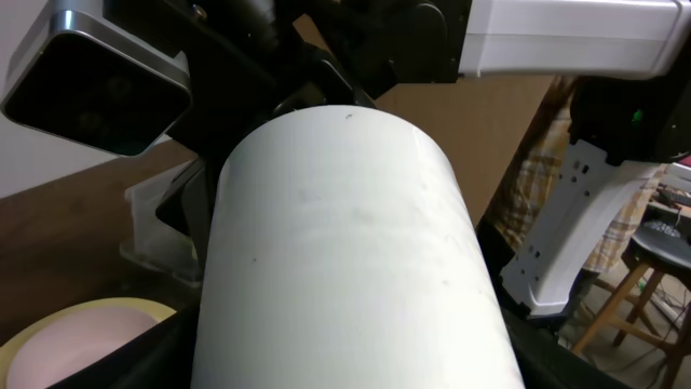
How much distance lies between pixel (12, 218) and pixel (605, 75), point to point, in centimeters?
Approximately 73.6 centimeters.
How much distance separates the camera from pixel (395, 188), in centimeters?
It's 8.2 centimeters away.
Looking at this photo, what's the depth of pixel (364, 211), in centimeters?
About 7.6 centimeters.
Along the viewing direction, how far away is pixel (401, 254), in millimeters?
The camera is 71 millimeters from pixel (401, 254).
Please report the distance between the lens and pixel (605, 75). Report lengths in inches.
The camera is 9.9 inches from pixel (605, 75).
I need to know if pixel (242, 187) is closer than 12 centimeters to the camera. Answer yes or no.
yes
